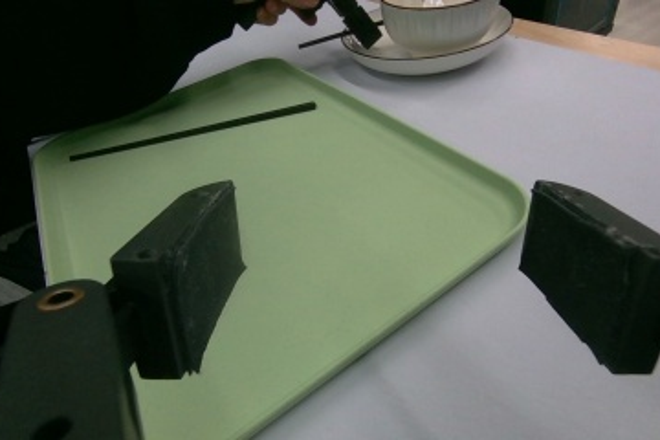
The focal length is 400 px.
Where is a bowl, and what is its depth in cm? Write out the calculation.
Position in the image: (429, 24)
Edges: (385, 25), (490, 25)
Size in the image = 490 - 385 = 105 px
Real size ≈ 9.9 cm
Distance from the camera = focal length · real size / size in the image = 400 · 9.9 / 105 = 37.7 cm
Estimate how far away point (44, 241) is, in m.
0.278
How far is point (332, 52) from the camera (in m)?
0.491
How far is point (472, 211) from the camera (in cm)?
25.2
